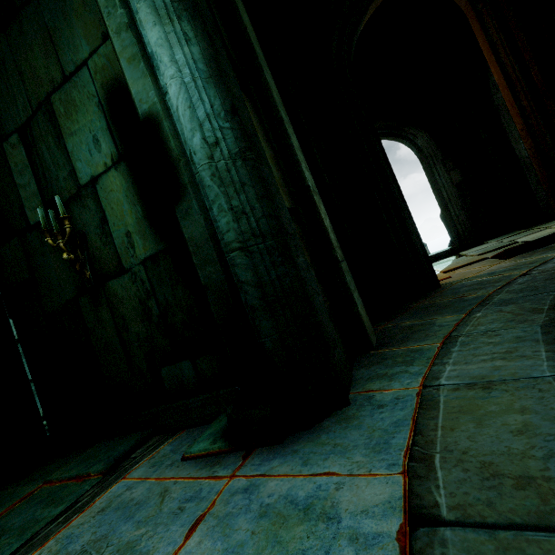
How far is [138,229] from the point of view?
9.61 feet

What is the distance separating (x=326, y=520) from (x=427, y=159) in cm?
1081

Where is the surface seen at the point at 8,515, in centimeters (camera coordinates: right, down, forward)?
(-204, 180, 220)

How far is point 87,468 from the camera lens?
2.42 metres

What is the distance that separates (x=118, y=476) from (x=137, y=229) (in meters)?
2.13

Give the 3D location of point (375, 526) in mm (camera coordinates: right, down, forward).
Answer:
(333, 847, 1002)

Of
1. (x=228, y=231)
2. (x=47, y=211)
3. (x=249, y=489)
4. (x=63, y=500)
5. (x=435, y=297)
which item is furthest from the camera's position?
(x=435, y=297)

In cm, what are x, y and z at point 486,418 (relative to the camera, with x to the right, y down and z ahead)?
(93, 63, 132)

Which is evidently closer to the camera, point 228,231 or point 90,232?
point 228,231

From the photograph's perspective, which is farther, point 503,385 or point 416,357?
point 416,357

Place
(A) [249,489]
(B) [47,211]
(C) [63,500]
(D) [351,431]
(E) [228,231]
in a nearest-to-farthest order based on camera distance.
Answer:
(A) [249,489] → (D) [351,431] → (E) [228,231] → (C) [63,500] → (B) [47,211]

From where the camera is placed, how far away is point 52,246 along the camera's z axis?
337 centimetres

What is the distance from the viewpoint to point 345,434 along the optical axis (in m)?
1.60

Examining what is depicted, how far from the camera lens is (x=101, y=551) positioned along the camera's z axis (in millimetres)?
1404

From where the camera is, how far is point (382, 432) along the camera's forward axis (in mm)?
1494

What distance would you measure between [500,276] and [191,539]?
14.0 ft

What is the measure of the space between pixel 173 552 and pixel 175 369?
1814mm

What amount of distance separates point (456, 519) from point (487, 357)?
1.23 m

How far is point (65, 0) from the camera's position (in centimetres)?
299

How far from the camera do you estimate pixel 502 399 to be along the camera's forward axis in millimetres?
1403

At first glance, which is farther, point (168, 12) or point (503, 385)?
point (168, 12)

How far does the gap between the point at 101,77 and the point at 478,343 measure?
13.7 ft

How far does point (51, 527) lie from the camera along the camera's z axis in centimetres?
181
